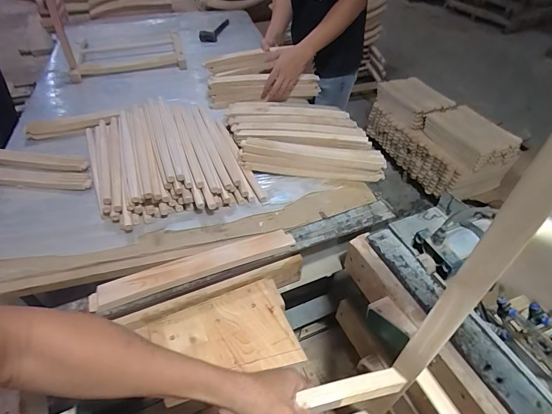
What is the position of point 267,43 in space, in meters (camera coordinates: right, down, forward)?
(-0.030, -0.608, 1.288)

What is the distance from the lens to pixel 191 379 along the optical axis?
1.274 feet

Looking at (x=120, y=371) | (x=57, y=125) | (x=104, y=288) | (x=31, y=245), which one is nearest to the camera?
(x=120, y=371)

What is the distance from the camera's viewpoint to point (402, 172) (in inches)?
81.33

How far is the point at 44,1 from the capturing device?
1.119m

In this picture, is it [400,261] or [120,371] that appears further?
[400,261]

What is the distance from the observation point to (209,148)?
0.946 m

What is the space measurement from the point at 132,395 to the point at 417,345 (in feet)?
1.086

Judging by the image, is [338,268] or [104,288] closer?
[104,288]

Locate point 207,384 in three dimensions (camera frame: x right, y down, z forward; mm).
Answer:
(-80, 206, 392)

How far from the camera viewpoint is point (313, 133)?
3.339ft

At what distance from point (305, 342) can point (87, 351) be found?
2.543 ft

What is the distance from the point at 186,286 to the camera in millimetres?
651

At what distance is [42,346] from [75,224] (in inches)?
22.58

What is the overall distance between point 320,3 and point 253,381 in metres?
1.227

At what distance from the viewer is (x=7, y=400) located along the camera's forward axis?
0.495 metres

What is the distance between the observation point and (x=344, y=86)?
1403 millimetres

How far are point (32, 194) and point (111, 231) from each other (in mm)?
280

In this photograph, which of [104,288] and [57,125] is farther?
[57,125]

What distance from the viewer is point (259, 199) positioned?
0.893 m

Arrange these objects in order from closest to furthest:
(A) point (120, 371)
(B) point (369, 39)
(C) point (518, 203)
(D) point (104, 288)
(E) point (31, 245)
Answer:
(C) point (518, 203), (A) point (120, 371), (D) point (104, 288), (E) point (31, 245), (B) point (369, 39)

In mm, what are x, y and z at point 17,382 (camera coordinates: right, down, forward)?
(-245, 167, 322)

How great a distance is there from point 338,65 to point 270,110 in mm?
437
